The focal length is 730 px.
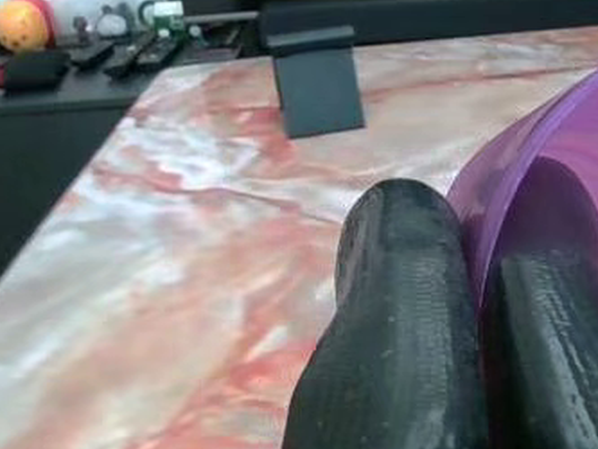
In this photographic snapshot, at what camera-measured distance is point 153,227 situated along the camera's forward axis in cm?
50.1

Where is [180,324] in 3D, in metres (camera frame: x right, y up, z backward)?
(-0.061, -0.052, -0.401)

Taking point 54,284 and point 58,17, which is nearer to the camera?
point 54,284

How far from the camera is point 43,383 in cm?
37.8

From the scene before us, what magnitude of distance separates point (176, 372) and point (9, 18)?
1351mm

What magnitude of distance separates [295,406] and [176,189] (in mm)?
488

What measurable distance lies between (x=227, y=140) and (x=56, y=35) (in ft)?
3.73

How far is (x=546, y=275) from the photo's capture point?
68 mm

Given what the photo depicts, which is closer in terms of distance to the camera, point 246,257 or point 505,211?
point 505,211

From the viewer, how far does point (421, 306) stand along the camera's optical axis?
2.59 inches

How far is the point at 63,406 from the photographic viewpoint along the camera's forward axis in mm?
360

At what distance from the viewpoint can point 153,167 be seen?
1.928 feet

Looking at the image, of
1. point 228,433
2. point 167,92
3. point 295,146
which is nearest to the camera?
point 228,433

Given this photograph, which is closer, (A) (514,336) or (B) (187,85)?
(A) (514,336)

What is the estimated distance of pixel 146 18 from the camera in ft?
5.01

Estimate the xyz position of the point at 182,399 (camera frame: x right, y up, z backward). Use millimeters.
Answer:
(-52, -80, -350)

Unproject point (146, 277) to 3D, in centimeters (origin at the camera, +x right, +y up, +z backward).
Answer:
(-8.8, -3.0, -44.8)

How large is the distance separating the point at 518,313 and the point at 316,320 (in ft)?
1.05

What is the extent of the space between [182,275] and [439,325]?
386mm

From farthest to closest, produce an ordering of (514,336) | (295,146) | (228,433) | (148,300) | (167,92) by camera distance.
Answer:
(167,92) > (295,146) > (148,300) > (228,433) > (514,336)

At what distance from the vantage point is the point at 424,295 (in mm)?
67

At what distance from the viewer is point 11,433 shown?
1.150 feet

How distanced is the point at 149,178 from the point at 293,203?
133mm
